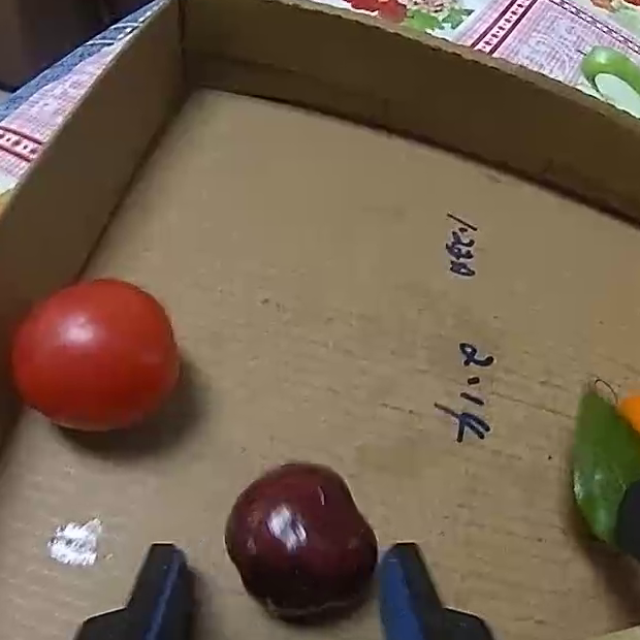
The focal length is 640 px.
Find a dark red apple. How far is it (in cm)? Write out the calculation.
Pixel: (301, 542)
Endpoints: (240, 578), (360, 509)
Apparent size = sqrt((360 - 240)**2 + (578 - 509)**2) = 138 px
Actual size ~ 2.6 cm
Depth = focal length * actual size / apparent size = 640 * 2.6 / 138 = 12.1 cm
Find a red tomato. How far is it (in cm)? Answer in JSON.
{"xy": [95, 354], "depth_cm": 12.0}
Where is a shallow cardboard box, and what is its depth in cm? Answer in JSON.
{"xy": [449, 129], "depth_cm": 19.1}
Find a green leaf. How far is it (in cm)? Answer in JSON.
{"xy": [601, 465], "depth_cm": 12.5}
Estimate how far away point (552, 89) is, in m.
0.17
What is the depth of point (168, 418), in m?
0.14
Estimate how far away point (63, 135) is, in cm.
13.8
